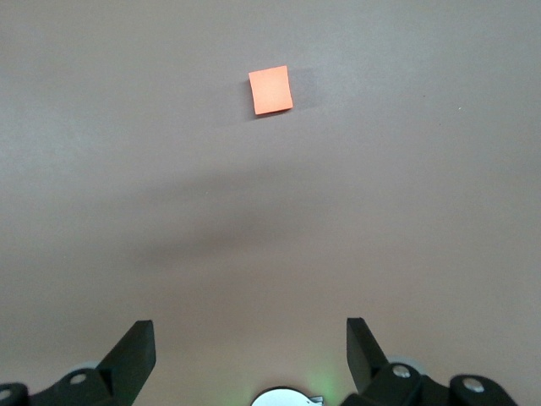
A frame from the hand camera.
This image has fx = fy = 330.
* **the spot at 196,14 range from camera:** 52.3cm
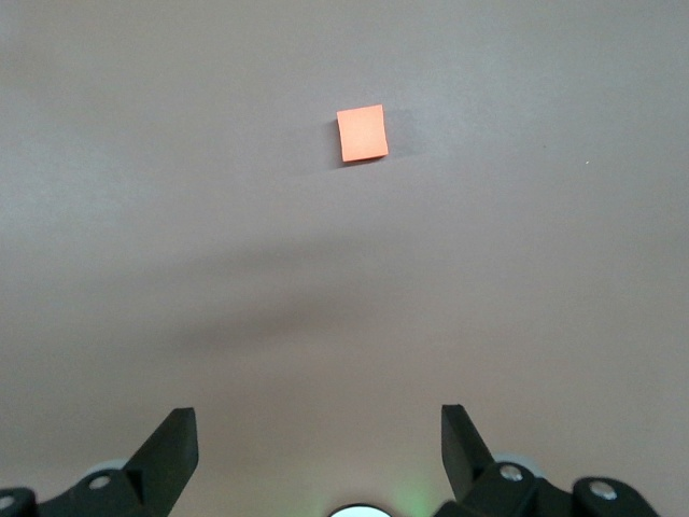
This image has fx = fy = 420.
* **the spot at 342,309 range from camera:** 63.5cm
